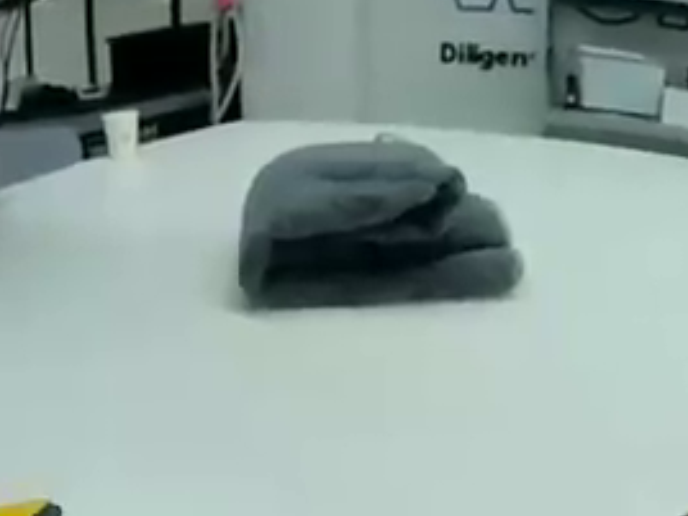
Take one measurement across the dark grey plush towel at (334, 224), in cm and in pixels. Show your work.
Actual span ≈ 18.6 cm
Edges: (241, 231), (500, 213)
Apparent span = sqrt((500 - 241)^2 + (231 - 213)^2) = 260 px
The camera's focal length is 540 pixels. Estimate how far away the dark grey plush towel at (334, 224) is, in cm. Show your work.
Distance = focal length * actual span / apparent span = 540 * 18.6 / 260 = 38.6 cm
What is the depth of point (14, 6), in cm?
398.1
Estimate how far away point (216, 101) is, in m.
2.91
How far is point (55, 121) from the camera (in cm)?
209.0
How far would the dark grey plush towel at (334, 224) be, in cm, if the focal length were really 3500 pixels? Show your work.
Distance = focal length * actual span / apparent span = 3500 * 18.6 / 260 = 250.4 cm
